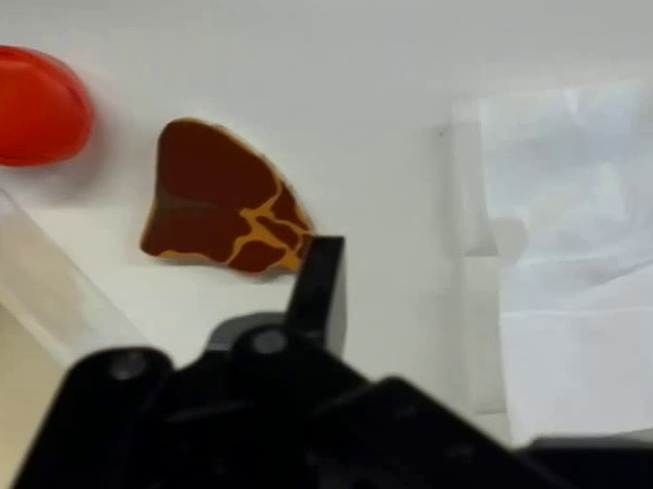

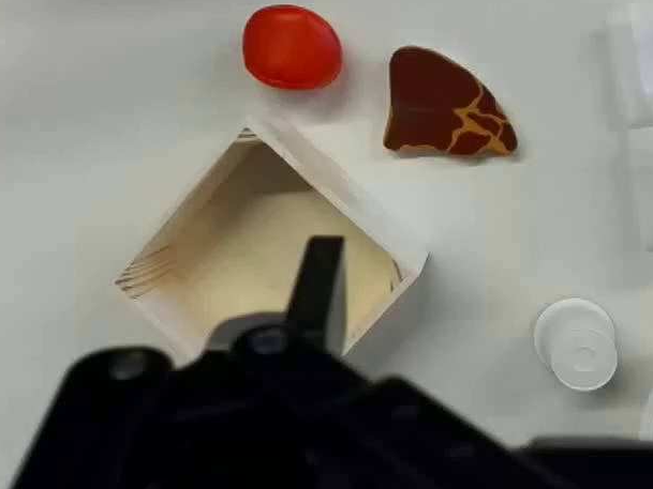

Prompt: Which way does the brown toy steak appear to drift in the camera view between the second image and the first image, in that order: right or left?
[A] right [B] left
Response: [B]

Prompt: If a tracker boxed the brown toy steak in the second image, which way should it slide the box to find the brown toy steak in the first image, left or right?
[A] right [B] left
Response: [B]

